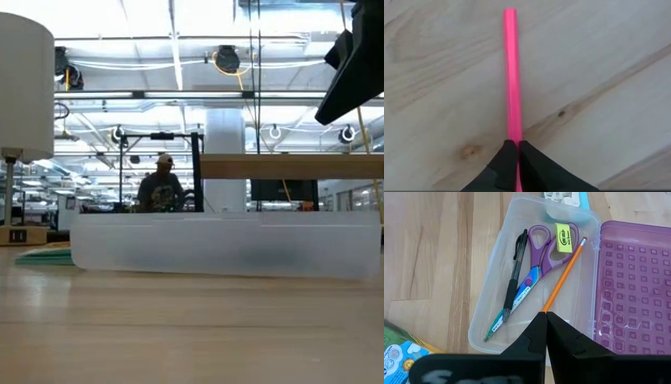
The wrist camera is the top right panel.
fingertips to the red pencil at column 511, row 75 = 0 cm to the left; 4 cm up; 1 cm forward.
